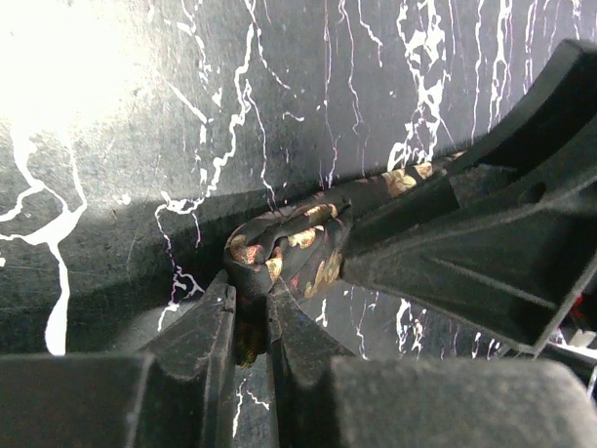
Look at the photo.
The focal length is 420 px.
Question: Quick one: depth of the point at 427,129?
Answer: about 27.0 centimeters

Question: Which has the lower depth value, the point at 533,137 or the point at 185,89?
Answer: the point at 185,89

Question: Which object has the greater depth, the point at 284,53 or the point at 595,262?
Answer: the point at 284,53

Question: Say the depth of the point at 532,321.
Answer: about 16.9 centimeters

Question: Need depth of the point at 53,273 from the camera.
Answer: about 12.3 centimeters

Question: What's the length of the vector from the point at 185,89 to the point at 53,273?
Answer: about 7.6 centimeters

